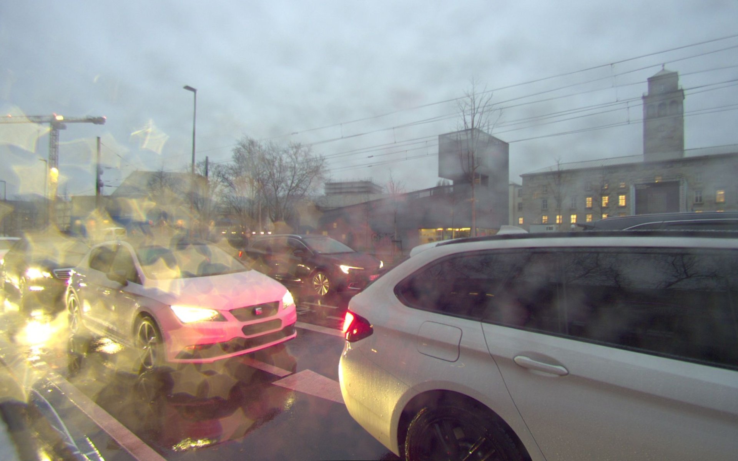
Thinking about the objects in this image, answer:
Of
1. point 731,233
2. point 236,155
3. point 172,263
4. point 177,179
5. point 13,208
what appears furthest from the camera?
point 177,179

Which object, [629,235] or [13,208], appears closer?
[629,235]

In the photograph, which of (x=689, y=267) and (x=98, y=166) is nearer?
(x=689, y=267)

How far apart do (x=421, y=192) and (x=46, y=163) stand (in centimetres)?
3963

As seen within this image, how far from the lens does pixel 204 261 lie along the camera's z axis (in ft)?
20.5

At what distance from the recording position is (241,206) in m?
73.7

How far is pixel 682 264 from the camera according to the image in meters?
1.59

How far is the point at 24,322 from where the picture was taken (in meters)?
8.57

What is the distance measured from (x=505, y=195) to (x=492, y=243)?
49.5 meters

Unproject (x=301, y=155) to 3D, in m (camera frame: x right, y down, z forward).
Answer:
(-12.89, -14.96, 79.65)

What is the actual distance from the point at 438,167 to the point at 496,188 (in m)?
7.71

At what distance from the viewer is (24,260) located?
8.67 m

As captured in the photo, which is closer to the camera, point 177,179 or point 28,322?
point 28,322

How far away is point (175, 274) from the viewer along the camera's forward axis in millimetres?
5892

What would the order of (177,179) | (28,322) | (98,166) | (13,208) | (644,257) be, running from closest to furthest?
(644,257)
(28,322)
(98,166)
(13,208)
(177,179)

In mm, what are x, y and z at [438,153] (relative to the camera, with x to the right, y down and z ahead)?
(8885, -8748, 45387)

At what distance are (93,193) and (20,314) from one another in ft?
84.1

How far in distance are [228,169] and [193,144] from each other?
150ft

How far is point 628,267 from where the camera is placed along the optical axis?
5.55 feet

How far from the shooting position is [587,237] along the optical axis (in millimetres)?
1792

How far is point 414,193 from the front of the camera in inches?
1877

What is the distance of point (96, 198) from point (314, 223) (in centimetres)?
3328

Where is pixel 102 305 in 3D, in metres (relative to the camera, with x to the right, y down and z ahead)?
(-3.65, 1.04, 5.35)
